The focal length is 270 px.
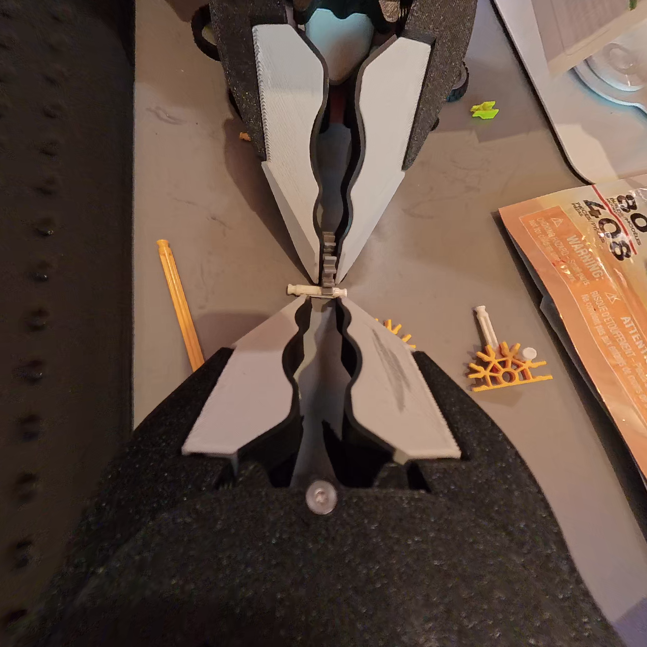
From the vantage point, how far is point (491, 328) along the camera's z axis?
0.526ft

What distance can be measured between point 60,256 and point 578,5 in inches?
11.36

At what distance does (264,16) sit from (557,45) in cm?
16.7

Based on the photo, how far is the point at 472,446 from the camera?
0.212ft

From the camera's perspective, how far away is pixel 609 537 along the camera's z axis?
14.9cm

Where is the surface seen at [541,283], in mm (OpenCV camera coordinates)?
(139, -26, 172)

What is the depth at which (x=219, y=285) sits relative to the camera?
150 mm

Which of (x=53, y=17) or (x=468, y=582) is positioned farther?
(x=53, y=17)

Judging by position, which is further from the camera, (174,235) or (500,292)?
(500,292)

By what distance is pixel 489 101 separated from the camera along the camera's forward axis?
0.205 meters

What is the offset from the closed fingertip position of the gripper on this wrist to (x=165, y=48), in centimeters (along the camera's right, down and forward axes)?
(-10.5, -16.8, 2.8)

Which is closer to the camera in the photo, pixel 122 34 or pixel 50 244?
pixel 50 244

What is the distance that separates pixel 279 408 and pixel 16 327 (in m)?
0.125

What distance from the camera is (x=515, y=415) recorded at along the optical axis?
15.8 cm

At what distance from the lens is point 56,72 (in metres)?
0.142

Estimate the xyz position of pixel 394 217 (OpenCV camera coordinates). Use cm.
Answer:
(4.7, -6.9, 17.7)

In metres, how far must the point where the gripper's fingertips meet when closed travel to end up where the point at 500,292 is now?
0.116

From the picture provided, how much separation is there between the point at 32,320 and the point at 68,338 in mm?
16

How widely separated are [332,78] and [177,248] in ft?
0.373

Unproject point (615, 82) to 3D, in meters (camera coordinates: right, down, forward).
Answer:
(0.239, -0.197, 0.222)

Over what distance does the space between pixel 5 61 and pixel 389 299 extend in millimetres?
236

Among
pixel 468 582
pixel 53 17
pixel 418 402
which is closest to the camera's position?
pixel 468 582

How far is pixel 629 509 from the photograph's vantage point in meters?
0.154

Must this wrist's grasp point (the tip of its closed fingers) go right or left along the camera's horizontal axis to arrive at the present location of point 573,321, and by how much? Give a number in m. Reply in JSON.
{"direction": "right", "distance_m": 0.150}

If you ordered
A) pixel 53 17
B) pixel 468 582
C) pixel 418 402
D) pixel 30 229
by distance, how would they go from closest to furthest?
pixel 468 582 → pixel 418 402 → pixel 30 229 → pixel 53 17

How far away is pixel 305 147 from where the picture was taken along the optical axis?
0.369 ft

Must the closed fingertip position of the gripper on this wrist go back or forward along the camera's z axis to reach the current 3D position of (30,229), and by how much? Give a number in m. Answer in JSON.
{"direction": "back", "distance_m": 0.030}
